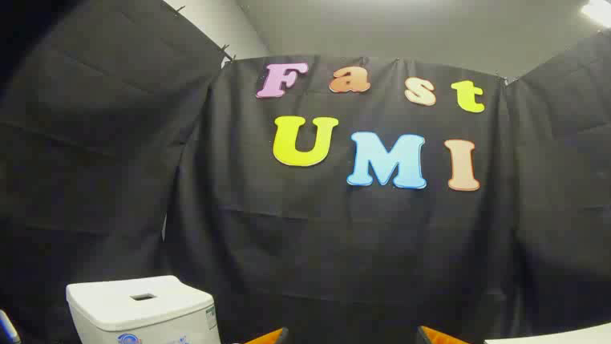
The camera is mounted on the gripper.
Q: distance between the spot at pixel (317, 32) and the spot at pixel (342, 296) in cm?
Around 220.8 cm
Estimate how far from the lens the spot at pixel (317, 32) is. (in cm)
Around 195.4 cm
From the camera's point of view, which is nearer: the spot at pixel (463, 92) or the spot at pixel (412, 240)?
The spot at pixel (412, 240)
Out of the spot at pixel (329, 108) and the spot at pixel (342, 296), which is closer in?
The spot at pixel (342, 296)
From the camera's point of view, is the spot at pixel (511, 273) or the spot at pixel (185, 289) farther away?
The spot at pixel (511, 273)
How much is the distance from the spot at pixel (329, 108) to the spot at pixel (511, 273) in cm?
Around 127.1 cm
